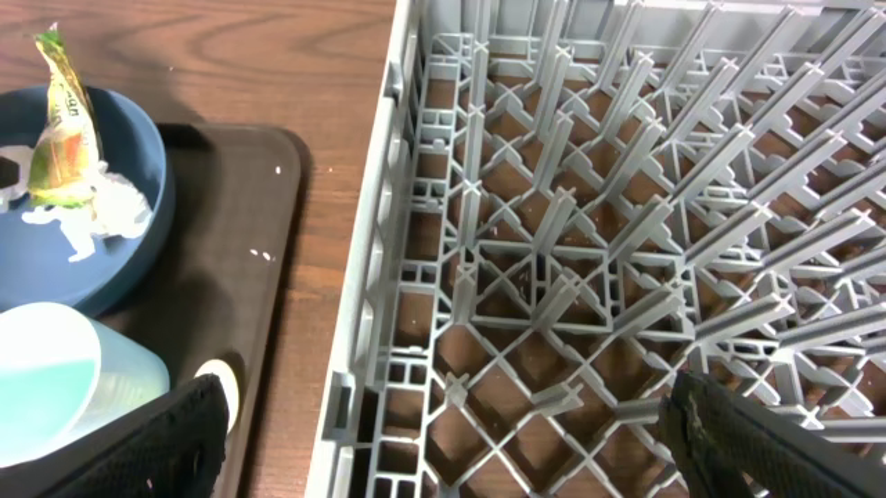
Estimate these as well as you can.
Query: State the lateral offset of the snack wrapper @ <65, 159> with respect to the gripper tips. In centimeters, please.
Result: 26.5 centimeters left.
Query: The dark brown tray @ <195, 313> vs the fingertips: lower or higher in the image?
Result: Higher.
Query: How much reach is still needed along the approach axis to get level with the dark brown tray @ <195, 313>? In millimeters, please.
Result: ~195 millimeters.
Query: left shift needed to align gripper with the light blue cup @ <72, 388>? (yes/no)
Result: Yes.
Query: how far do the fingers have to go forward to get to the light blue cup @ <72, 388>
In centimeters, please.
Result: ~13.5 centimeters.
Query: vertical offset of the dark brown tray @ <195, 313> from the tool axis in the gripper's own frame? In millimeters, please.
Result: 103 millimeters down.
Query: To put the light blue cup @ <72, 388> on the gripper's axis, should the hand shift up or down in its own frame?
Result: Down.
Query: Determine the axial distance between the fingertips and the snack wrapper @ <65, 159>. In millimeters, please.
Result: ~238 millimeters.
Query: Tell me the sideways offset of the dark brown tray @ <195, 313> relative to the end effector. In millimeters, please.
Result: 173 millimeters left.
